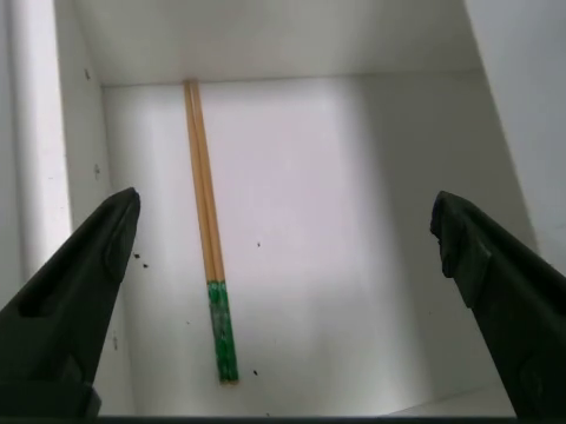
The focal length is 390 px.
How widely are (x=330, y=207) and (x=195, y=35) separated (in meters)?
0.145

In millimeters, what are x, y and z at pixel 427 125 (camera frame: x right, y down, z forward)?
(113, -68, 308)

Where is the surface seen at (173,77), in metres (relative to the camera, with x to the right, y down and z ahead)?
(-0.078, -0.096, 0.267)

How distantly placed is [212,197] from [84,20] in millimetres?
127

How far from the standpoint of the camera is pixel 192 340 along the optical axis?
248mm

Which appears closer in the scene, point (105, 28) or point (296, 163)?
point (105, 28)

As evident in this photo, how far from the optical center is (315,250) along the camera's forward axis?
10.63 inches

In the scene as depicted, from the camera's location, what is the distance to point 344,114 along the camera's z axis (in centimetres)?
29.2

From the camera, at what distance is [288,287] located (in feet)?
0.857

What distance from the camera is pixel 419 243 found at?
0.950 ft

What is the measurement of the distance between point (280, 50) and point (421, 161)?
0.446 feet

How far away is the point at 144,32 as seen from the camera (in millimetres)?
223

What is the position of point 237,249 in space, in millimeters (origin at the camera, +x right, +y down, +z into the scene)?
(-31, 25, 259)

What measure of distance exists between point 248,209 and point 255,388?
0.386ft

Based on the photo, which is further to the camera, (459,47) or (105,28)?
(459,47)

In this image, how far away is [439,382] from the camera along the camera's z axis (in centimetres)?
27.2

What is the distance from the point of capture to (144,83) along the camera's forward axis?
266 millimetres

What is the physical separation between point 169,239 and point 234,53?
5.25 inches

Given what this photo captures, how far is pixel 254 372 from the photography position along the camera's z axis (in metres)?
0.250

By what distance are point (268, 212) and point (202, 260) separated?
5.6cm
